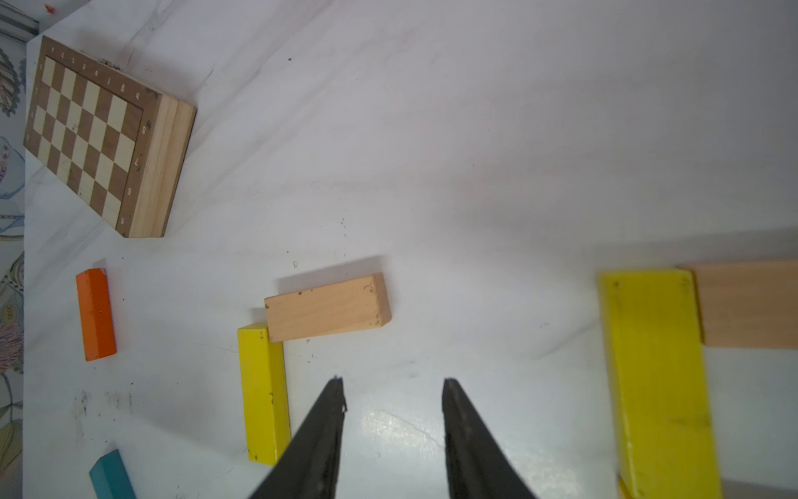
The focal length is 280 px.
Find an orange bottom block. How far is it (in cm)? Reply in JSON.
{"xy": [92, 283], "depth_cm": 29.3}
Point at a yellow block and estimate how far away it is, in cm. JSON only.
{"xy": [649, 310], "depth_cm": 11.6}
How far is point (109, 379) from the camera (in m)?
0.30
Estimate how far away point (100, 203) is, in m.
0.25
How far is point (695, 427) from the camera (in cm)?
11.0
